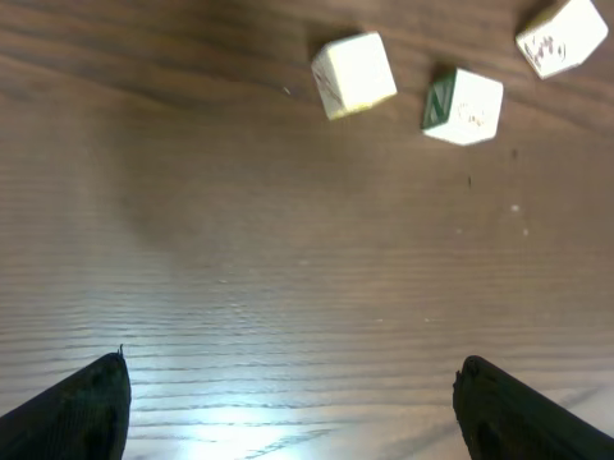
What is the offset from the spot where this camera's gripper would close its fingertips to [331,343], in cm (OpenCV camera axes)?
(1.8, 3.1, 14.5)

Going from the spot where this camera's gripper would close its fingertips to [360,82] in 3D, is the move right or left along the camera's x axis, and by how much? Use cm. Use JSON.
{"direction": "right", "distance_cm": 3.0}

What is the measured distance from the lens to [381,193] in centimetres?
24.6

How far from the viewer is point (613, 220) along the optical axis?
0.297 m

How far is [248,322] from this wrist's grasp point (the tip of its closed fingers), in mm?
135

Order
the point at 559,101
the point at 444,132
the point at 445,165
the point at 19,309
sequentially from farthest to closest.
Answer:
the point at 559,101
the point at 445,165
the point at 444,132
the point at 19,309

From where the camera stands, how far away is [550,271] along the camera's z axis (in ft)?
0.927

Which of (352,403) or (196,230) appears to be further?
(352,403)

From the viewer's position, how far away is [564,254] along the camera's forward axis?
286mm

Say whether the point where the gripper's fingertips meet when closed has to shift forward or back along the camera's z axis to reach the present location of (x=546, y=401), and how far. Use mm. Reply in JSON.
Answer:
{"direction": "back", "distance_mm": 24}

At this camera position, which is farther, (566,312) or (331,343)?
(566,312)

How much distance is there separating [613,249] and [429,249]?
0.148 m

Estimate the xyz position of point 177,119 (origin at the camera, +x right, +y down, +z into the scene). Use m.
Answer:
(-0.067, -0.057, 0.212)

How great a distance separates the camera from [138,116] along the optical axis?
0.678 ft

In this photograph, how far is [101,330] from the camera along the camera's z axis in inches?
8.08

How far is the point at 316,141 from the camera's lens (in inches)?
9.21

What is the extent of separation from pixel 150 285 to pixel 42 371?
0.065 meters

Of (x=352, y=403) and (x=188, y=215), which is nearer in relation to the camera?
(x=188, y=215)

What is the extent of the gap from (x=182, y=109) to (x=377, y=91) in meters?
0.100

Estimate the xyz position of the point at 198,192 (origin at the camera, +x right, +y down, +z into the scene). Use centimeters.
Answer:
(-5.7, -2.0, 21.6)

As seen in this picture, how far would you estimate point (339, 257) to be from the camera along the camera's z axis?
9.44 inches

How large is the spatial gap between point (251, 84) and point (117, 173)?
0.275ft

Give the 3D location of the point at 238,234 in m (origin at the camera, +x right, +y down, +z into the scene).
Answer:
(-0.037, 0.002, 0.223)

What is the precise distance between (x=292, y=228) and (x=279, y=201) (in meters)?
0.016

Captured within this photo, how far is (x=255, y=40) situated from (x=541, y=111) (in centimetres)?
19.2

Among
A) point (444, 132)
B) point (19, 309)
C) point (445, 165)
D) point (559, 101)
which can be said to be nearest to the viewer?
point (19, 309)

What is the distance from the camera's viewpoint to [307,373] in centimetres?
23.7
